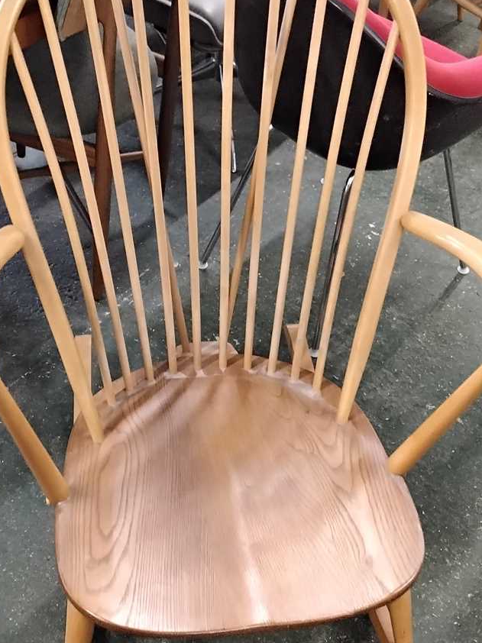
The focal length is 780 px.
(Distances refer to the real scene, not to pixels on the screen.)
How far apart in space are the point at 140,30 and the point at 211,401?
494 millimetres

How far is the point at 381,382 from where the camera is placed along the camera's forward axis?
1.70 m

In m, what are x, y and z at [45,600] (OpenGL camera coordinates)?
(-0.34, -0.48, -1.31)

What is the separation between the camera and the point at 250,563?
0.92 metres

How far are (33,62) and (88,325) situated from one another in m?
0.56

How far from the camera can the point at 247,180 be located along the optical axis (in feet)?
6.01

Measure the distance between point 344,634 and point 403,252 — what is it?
3.32 feet

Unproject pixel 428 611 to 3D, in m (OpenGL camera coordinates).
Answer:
(0.33, -0.51, -1.34)

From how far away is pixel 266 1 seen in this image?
4.00 ft

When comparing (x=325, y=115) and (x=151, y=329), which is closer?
(x=325, y=115)

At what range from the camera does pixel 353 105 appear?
4.17ft

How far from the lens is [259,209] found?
1099 mm

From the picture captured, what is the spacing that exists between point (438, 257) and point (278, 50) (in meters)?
1.13

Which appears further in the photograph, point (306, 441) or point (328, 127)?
point (328, 127)

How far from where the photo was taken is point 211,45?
1.74m

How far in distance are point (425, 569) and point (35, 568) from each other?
2.30 feet

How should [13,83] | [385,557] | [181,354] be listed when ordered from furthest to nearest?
1. [13,83]
2. [181,354]
3. [385,557]

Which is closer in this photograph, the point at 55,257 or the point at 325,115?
the point at 325,115

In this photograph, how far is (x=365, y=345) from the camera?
3.37ft

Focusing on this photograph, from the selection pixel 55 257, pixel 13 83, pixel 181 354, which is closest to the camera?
pixel 181 354

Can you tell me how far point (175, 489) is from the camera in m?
0.99

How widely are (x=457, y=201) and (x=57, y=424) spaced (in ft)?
3.91

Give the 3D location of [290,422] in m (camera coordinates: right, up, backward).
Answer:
(0.07, -0.14, -1.08)
